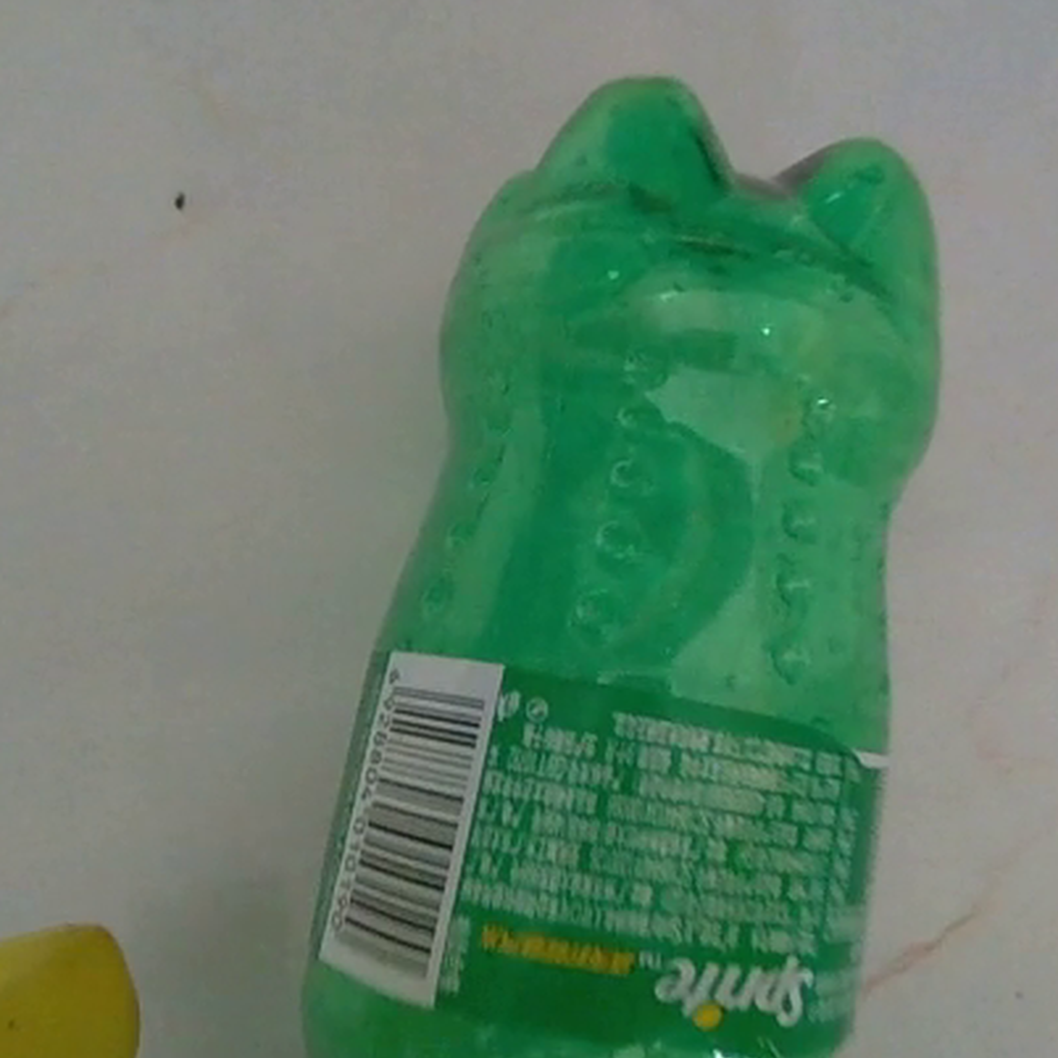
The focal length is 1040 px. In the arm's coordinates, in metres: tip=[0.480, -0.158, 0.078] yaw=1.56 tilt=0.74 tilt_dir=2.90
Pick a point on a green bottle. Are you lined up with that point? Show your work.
Green bottle: at (643, 754)
Spot straight below the gripper: (647, 978)
Offset right in the picture ≈ -0.001 m
Offset up in the picture ≈ 0.020 m
Picture right, in the arm's axes = (cos(yaw), sin(yaw)) = (cos(1.56), sin(1.56)) = (0.011, 1.000)
Picture up, in the arm's axes = (-sin(yaw), cos(yaw)) = (-1.000, 0.011)
Move = offset right × picture right + offset up × picture up = -0.001 × (0.011, 1.000) + 0.020 × (-1.000, 0.011) = (-0.020, -0.001) m
Target = tip + move = (0.480, -0.158) + (-0.020, -0.001) = (0.460, -0.159) m
Length of the move = √((-0.020)² + (-0.001)²) = 0.02002 m
Lined up (within 0.02 m)? 0.02002 ≥ 0.02, so no
